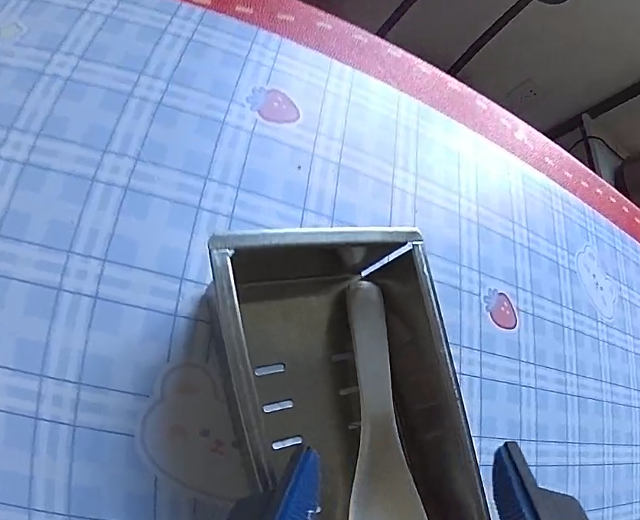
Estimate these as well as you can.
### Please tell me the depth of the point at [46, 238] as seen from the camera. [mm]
177 mm.

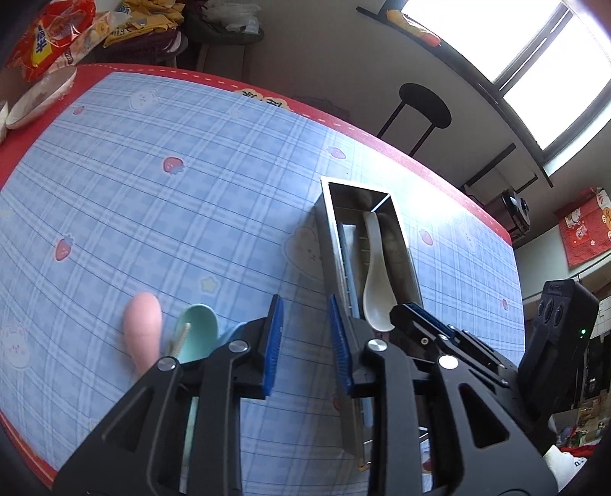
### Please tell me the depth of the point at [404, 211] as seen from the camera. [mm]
323 mm.

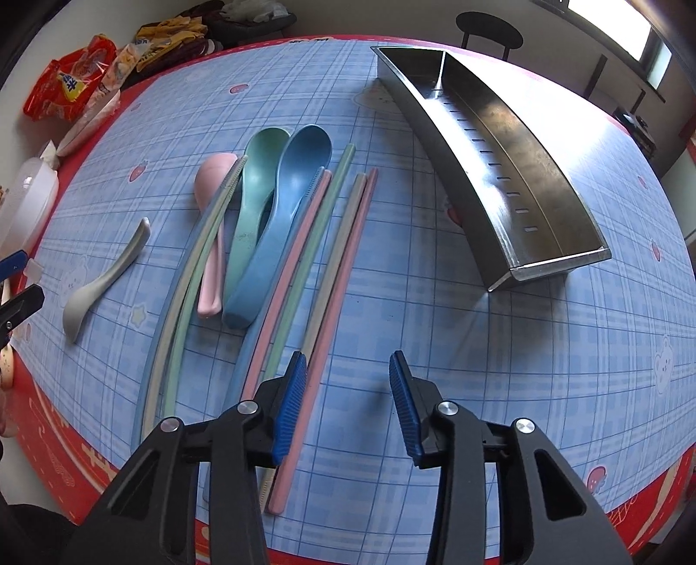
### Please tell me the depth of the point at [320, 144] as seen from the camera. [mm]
170 mm.

